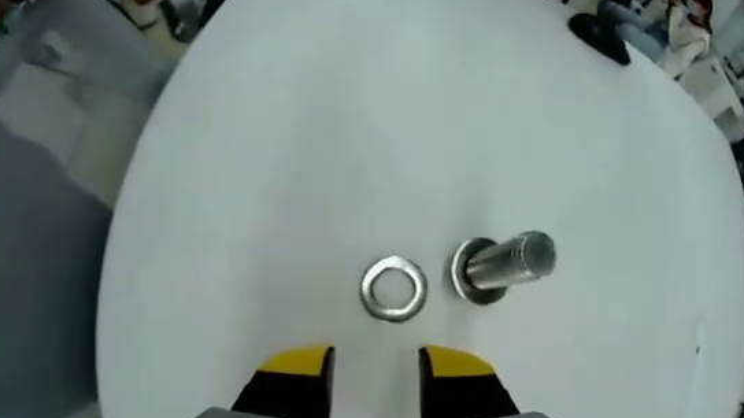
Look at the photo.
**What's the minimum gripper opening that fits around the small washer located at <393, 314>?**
3.5 cm

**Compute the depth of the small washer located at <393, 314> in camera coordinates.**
14.6 cm

